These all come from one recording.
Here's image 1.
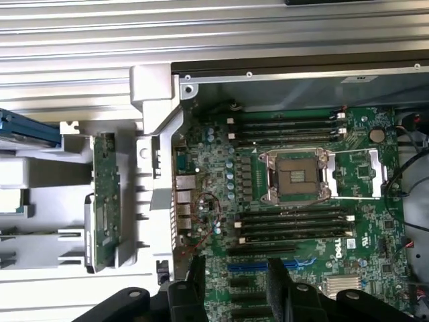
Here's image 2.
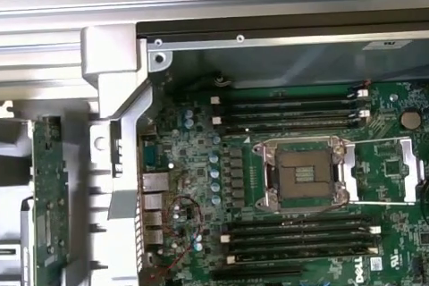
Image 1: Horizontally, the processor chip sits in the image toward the right.
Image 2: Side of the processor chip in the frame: right.
